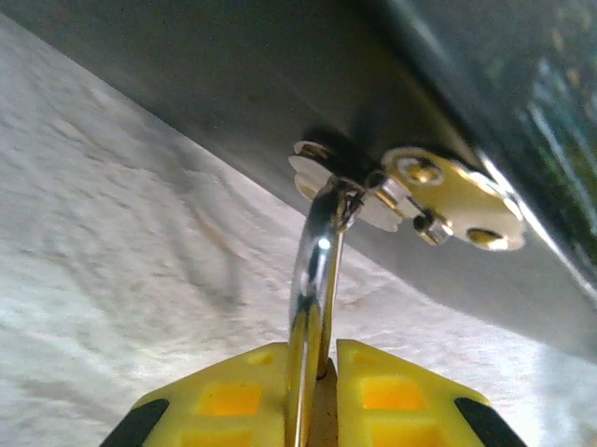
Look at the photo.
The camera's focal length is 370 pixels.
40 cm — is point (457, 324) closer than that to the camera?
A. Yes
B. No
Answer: A
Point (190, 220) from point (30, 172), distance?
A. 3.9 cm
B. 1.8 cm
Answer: A
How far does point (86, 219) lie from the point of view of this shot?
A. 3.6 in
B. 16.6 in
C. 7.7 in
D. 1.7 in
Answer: A
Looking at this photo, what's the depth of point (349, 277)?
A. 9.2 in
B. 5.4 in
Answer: B
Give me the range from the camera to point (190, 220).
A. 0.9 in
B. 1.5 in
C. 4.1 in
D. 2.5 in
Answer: C
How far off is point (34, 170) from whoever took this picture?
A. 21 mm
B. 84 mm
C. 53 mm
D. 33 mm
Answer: B
